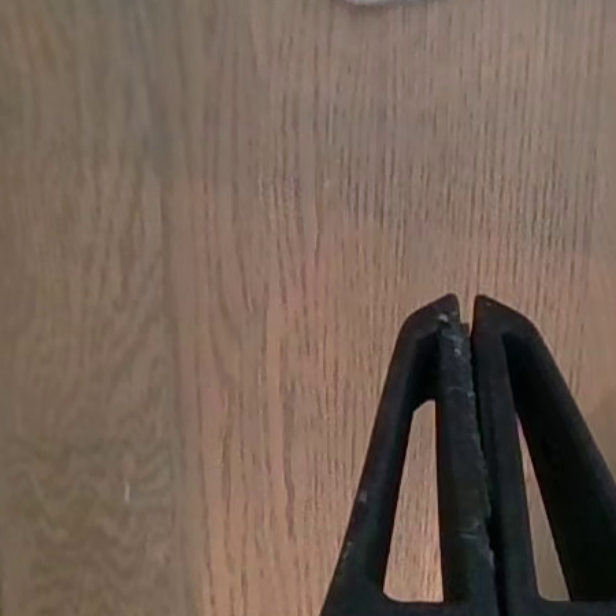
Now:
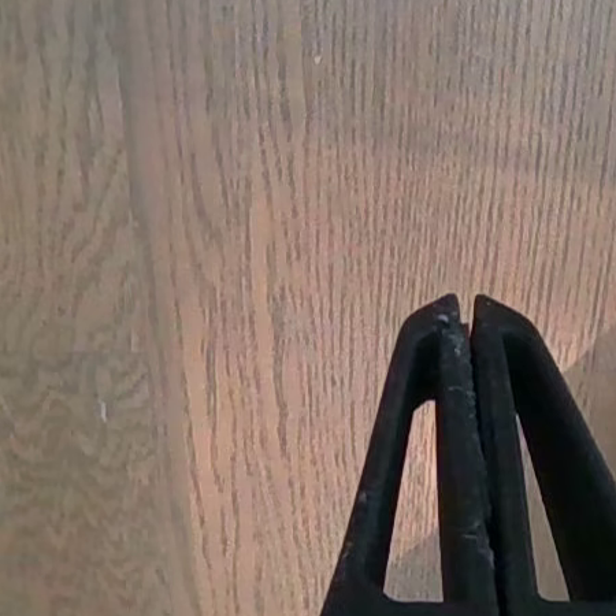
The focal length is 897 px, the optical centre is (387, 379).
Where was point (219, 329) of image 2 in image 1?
[236, 416]
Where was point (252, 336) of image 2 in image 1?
[265, 423]
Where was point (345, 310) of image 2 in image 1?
[348, 399]
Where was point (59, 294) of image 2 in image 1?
[95, 385]
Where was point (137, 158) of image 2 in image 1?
[171, 265]
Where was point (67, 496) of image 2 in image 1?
[88, 576]
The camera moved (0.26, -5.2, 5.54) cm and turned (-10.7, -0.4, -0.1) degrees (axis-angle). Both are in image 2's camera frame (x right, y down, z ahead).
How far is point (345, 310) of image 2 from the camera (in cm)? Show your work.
Same point in image 1: (348, 399)
Lens distortion: small
With the camera's turn undone = (348, 399) rotated by (10.7, 0.4, 0.1) degrees = (354, 230)
Shift in y = 230 - 310 = -80 px
Pixels from centre = 230 - 379 = -149 px
Depth = (focal length · move down - pixels from centre · move ahead) / shift = (897 · (-5.2) - (-149) · 5.54) / (-80) = (-4664.4 - (-825.46)) / (-80) = -3838.94 / (-80) = 48.0 cm
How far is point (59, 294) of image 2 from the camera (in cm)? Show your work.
Same point in image 1: (95, 385)
Lens distortion: small
With the camera's turn undone = (95, 385) rotated by (10.7, 0.4, 0.1) degrees = (97, 215)
Shift in y = 215 - 294 = -79 px
Pixels from centre = 215 - 379 = -164 px
Depth = (focal length · move down - pixels from centre · move ahead) / shift = (897 · (-5.2) - (-164) · 5.54) / (-79) = (-4664.4 - (-908.56)) / (-79) = -3755.84 / (-79) = 47.5 cm
